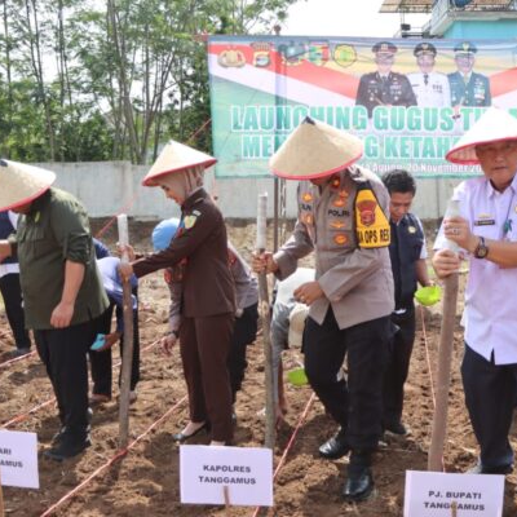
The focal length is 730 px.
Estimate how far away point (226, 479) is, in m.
2.736
